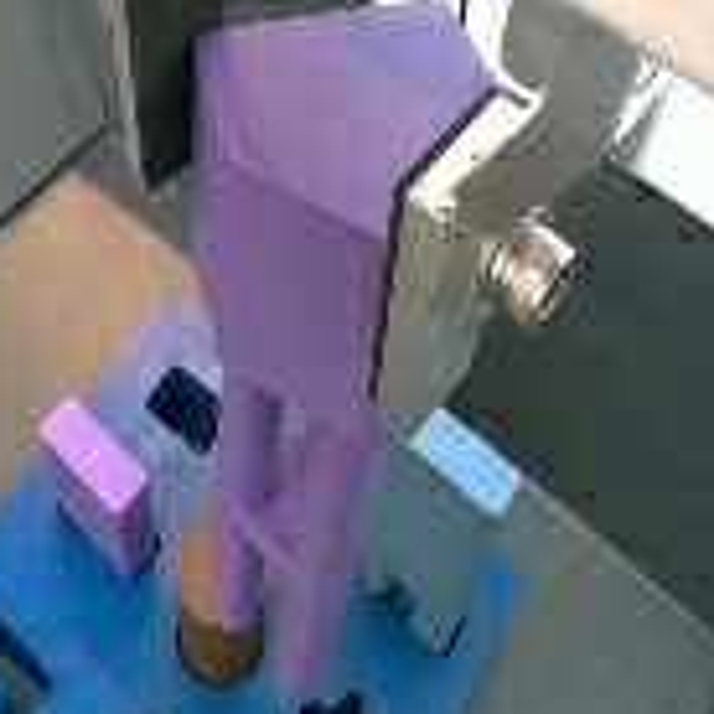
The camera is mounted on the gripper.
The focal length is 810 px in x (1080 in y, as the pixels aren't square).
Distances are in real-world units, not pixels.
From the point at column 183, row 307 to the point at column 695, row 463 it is 0.283 metres.
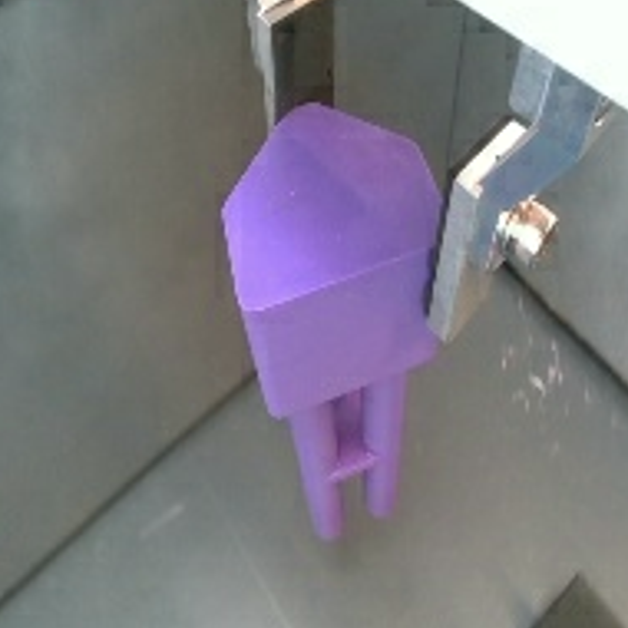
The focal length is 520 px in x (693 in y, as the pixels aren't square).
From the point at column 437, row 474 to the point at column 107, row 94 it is 0.265 metres.
